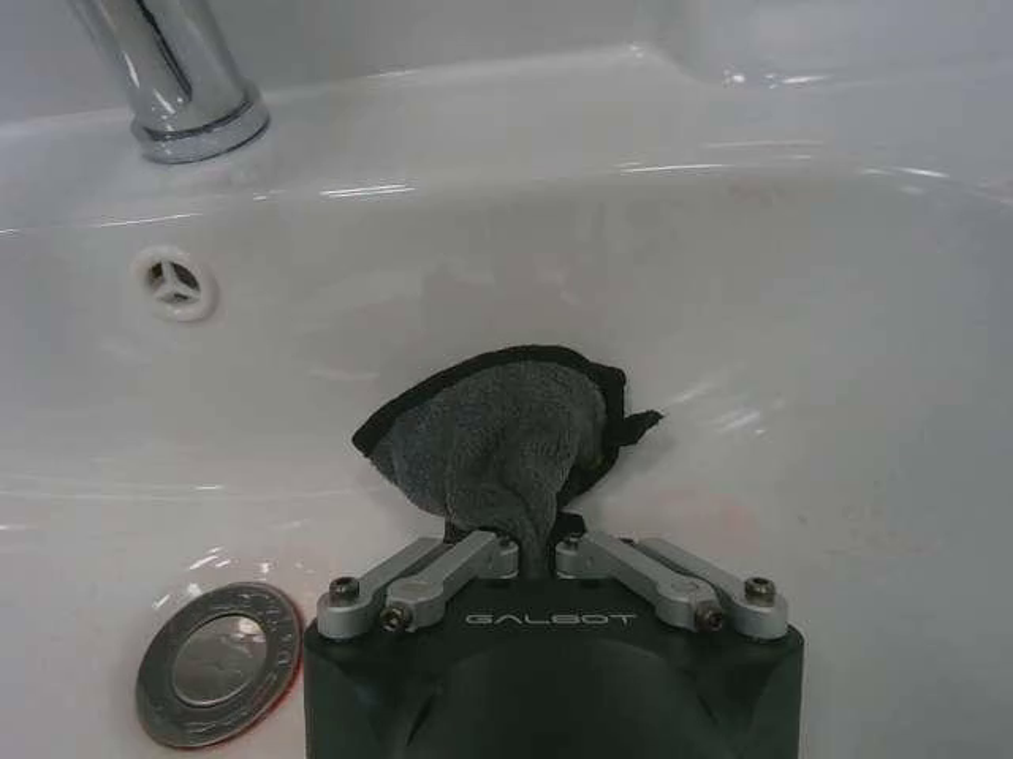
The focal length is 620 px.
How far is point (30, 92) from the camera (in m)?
0.25
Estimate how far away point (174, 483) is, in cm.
26.3
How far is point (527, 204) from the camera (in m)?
0.20
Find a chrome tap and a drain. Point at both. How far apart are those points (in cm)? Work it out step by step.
Chrome tap: at (176, 81), depth: about 21.6 cm
Drain: at (219, 661), depth: about 21.6 cm
Difference across the image: about 20.5 cm
Depth difference = 21.6 - 21.6 = 0.0 cm
Distance = sqrt(difference across the image^2 + depth difference^2) = sqrt(20.5^2 + 0.0^2) = 20.5 cm
